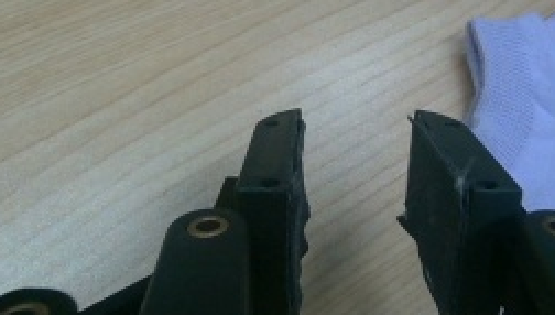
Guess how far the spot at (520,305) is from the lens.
69mm.
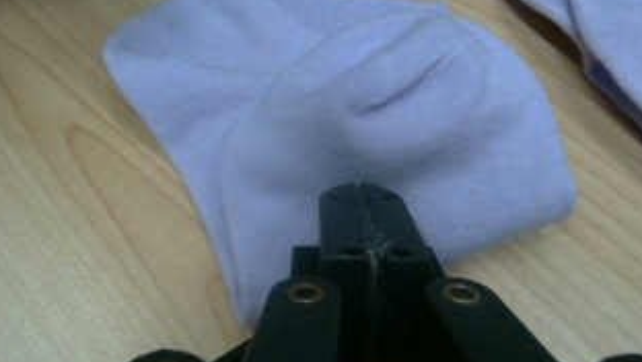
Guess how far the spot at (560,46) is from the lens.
146mm.
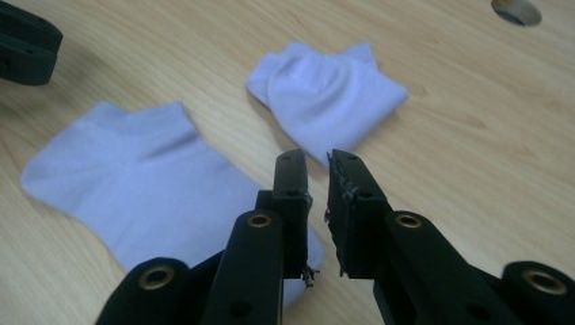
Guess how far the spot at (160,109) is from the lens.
192mm.
